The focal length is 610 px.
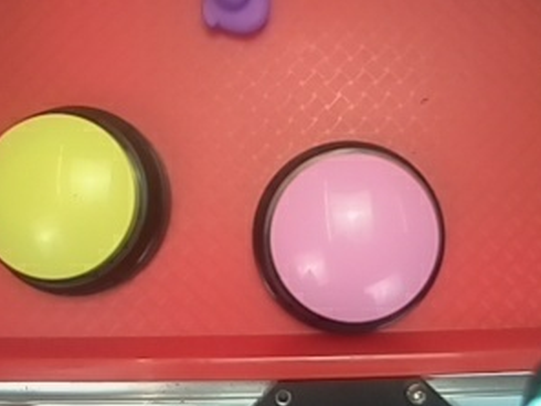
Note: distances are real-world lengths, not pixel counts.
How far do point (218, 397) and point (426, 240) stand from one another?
126mm

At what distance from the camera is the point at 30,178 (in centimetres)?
25.5

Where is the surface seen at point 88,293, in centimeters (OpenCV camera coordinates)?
(-8.6, 4.3, 28.7)

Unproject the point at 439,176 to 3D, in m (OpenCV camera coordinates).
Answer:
(0.081, -0.013, 0.287)

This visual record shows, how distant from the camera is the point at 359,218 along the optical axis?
0.247 m

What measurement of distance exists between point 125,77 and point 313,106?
93 mm

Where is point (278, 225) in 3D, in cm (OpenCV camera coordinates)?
(0.3, 0.9, 25.1)

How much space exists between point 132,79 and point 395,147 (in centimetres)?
13.2

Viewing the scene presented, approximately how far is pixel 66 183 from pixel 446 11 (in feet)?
0.645

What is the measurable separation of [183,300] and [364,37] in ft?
0.508

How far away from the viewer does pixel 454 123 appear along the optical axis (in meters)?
0.290

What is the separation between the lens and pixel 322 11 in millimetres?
299

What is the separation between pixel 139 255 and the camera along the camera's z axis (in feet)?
0.896

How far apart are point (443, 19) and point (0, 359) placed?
26.7 cm

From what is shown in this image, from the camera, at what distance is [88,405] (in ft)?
0.953

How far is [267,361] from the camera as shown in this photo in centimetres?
26.9

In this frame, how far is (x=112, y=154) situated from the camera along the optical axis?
0.257 m

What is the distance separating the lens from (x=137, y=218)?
259 millimetres
